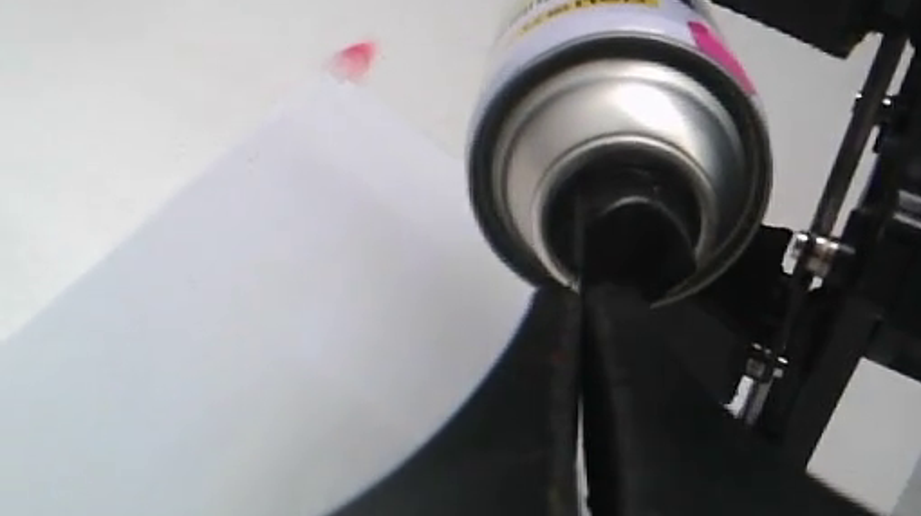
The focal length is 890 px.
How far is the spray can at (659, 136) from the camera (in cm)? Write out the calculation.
True span ≈ 5.8 cm
Endpoints: (482, 90), (770, 165)
Span in pixels = sqrt((770 - 482)^2 + (165 - 90)^2) = 298 px
Depth = focal length * true span / span in pixels = 890 * 5.8 / 298 = 17.3 cm
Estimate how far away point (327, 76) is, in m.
0.377
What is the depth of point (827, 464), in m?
0.377
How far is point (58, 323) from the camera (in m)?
0.274
